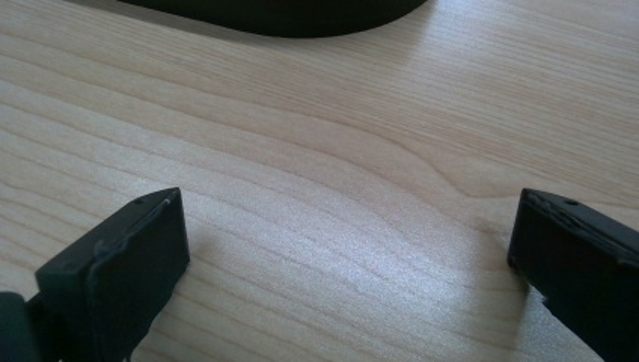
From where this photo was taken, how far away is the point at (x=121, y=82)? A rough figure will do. 127 mm
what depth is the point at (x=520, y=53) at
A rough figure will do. 133 mm
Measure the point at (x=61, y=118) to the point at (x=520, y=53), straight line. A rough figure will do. 180 mm
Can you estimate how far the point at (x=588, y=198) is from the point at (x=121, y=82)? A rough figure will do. 171 mm
